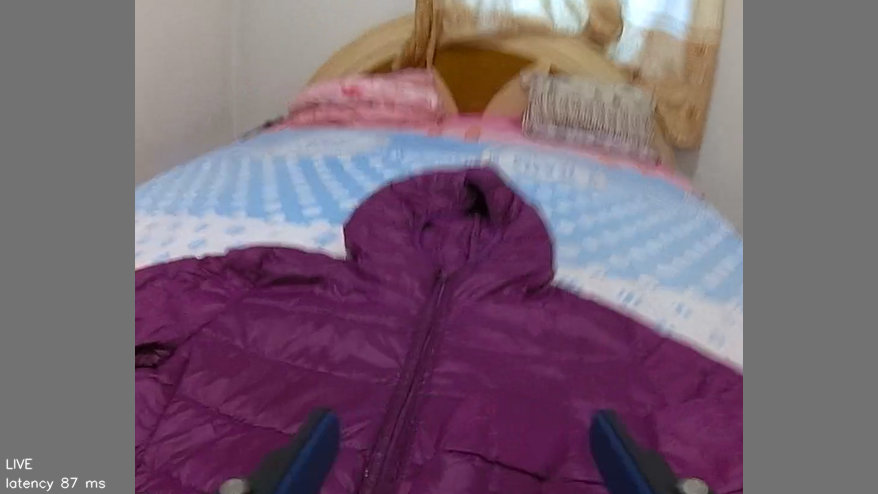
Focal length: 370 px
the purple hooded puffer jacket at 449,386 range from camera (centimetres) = 23
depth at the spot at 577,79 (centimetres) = 141
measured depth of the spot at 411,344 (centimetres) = 26
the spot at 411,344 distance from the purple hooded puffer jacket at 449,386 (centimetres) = 5
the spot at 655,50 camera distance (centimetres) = 133
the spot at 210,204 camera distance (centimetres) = 56
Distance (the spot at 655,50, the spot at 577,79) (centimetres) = 45
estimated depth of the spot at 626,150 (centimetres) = 126
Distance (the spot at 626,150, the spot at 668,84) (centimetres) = 53
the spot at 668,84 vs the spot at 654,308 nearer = spot at 654,308
